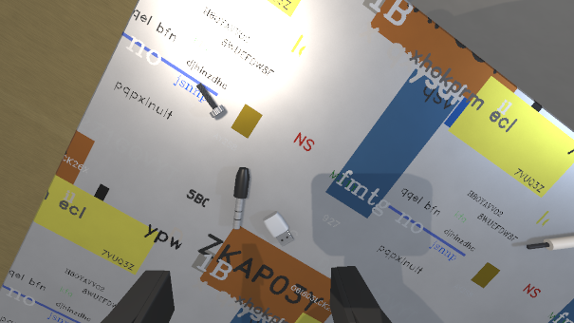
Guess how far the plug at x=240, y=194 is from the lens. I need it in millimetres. ~233 mm
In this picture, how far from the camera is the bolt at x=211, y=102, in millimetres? ~219 mm
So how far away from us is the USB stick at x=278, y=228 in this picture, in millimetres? ~244 mm
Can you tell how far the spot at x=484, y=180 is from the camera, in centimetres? ~24.7 cm
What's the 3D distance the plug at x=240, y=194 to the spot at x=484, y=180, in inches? ~8.2 in
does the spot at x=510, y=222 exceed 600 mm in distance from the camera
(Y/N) N
